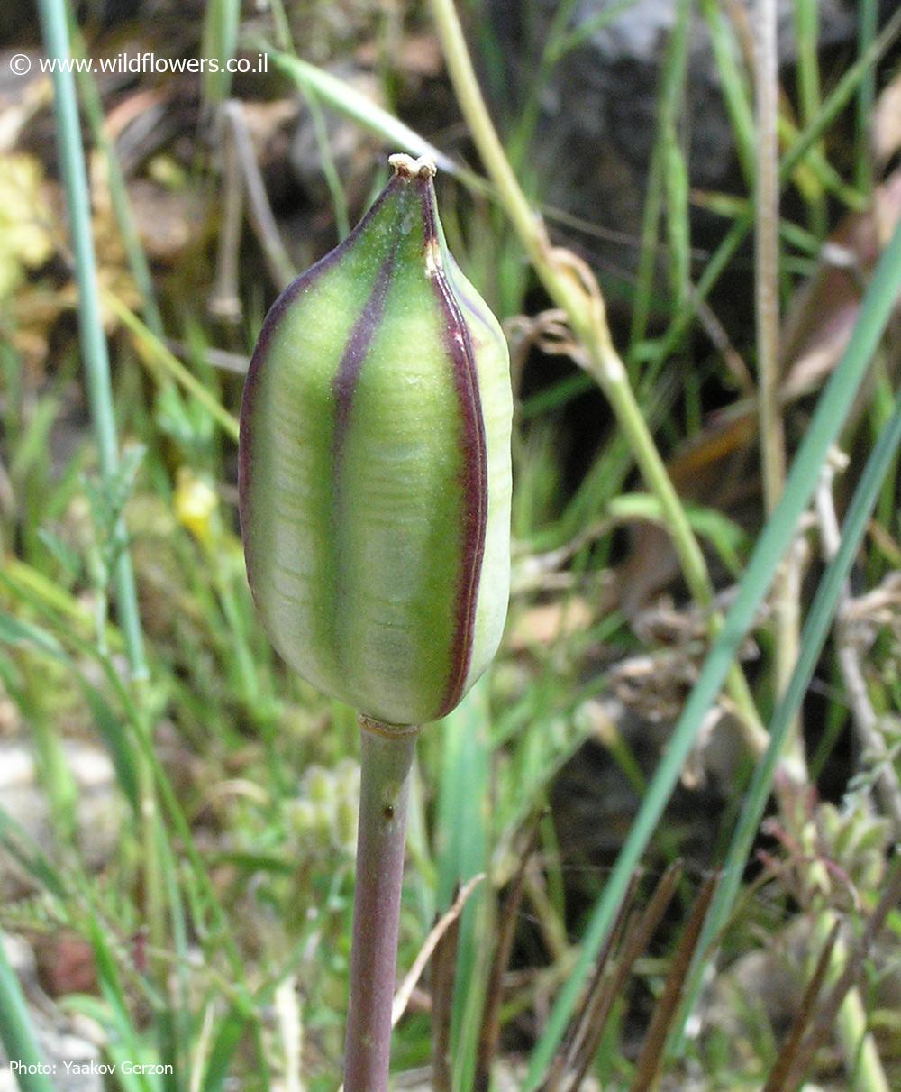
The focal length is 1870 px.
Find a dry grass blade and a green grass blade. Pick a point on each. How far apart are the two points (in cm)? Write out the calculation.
Dry grass blade: pixel (431, 948), depth ≈ 16.5 cm
Green grass blade: pixel (364, 110), depth ≈ 19.6 cm
Gap across the image ≈ 8.1 cm
Depth gap = 19.6 - 16.5 = 3.1 cm
Total distance = √(gap across the image² + depth gap²) = √(8.1² + 3.1²) = 8.7 cm
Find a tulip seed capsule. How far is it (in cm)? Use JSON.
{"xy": [383, 465], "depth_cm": 12.5}
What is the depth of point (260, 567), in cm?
13.2
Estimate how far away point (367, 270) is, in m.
0.125
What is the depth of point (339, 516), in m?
0.127
